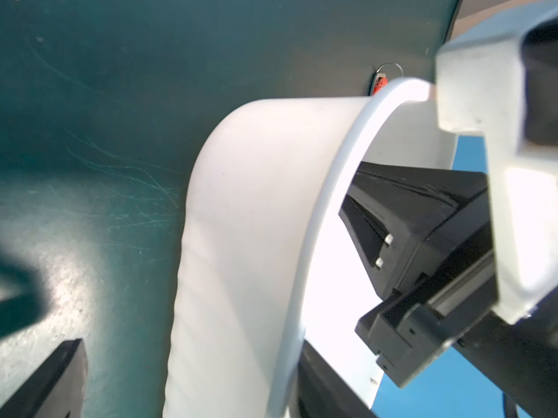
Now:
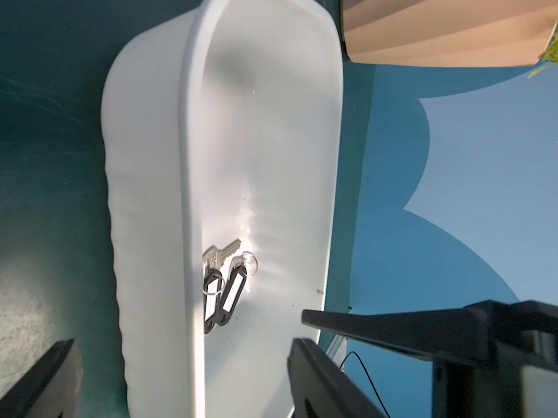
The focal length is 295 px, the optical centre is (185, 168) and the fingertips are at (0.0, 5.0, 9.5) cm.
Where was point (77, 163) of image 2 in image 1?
[155, 232]
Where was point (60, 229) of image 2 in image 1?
[126, 296]
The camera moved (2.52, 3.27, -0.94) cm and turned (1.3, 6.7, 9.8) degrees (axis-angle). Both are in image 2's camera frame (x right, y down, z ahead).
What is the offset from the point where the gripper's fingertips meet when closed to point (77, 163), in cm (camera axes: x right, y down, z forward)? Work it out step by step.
Same point in image 1: (155, 232)
Lens distortion: small
With the camera's turn undone = (155, 232) rotated by (-1.3, -6.7, -9.8) degrees = (132, 247)
Shift in y = 247 - 163 = 84 px
Pixels from centre = 247 - 168 = 79 px
Depth = (focal length * move down - pixels from centre * move ahead) / shift = (295 * 3.27 - 79 * (-0.94)) / 84 = (964.65 - (-74.26)) / 84 = 1038.91 / 84 = 12.4 cm
Right of the camera = (x - centre x) * depth / focal length = (77 - 185) * 12.4 / 295 = -4.5 cm
Down from the camera = (y - centre y) * depth / focal length = (163 - 168) * 12.4 / 295 = -0.2 cm
Offset = (right, down, depth) - fingertips = (-4.5, -0.2, 12.4) - (0.0, 5.0, 9.5) = (-4.5, -5.2, 2.9) cm
Is that point where the fingertips would close? no
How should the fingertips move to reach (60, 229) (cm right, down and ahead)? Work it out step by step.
Same point in image 1: (126, 296)
Lens distortion: small
With the camera's turn undone = (126, 296) rotated by (-1.3, -6.7, -9.8) degrees = (113, 319)
Shift in y = 319 - 229 = 90 px
Pixels from centre = 319 - 168 = 151 px
Depth = (focal length * move down - pixels from centre * move ahead) / shift = (295 * 3.27 - 151 * (-0.94)) / 90 = (964.65 - (-141.94)) / 90 = 1106.59 / 90 = 12.3 cm
Right of the camera = (x - centre x) * depth / focal length = (60 - 185) * 12.3 / 295 = -5.2 cm
Down from the camera = (y - centre y) * depth / focal length = (229 - 168) * 12.3 / 295 = 2.5 cm
Offset = (right, down, depth) - fingertips = (-5.2, 2.5, 12.3) - (0.0, 5.0, 9.5) = (-5.2, -2.5, 2.8) cm
Is that point where the fingertips would close? no
